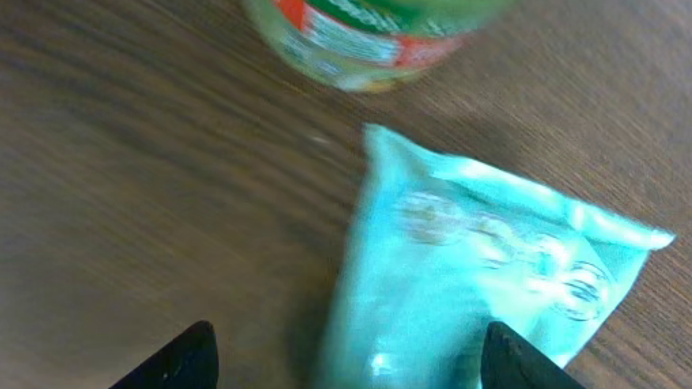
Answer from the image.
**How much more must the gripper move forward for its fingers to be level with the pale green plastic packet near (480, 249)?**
1.1 inches

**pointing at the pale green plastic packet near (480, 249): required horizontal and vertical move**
1.5 inches to the right; 0.2 inches up

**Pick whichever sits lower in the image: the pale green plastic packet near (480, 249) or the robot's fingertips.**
the robot's fingertips

